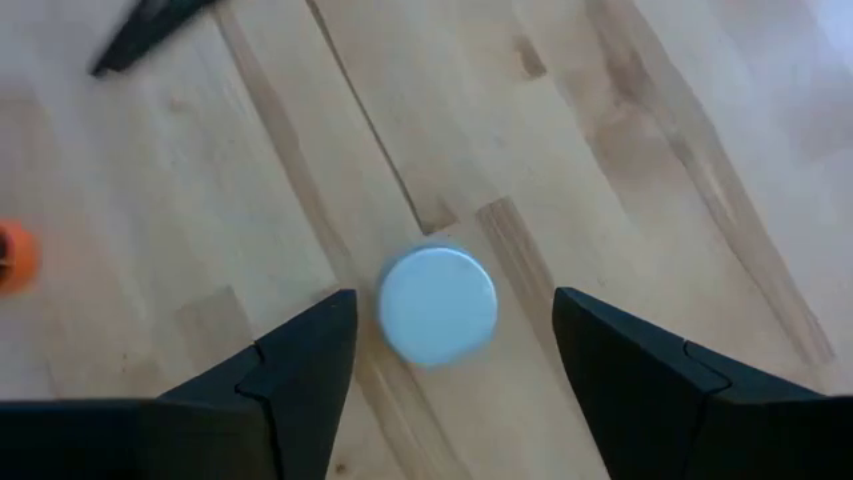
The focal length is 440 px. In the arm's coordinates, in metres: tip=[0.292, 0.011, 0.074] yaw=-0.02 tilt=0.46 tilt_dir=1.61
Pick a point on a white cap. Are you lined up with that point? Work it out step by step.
White cap: at (437, 304)
Going straight down, the gripper lands at: (466, 310)
Offset right in the image ≈ -0.007 m
Offset up in the image ≈ 0.002 m
Image right, in the arm's axes = (cos(yaw), sin(yaw)) = (cos(-0.02), sin(-0.02)) = (1.000, -0.020)
Image up, in the arm's axes = (-sin(yaw), cos(yaw)) = (0.020, 1.000)
Move = offset right * image right + offset up * image up = -0.007 * (1.000, -0.020) + 0.002 * (0.020, 1.000) = (-0.007, 0.002) m
Goal = tip + move = (0.292, 0.011) + (-0.007, 0.002) = (0.285, 0.013) m
Distance to move = sqrt((-0.007)^2 + 0.002^2) = 0.007 m
Lined up (within 0.02 m)? 0.007 < 0.02, so yes
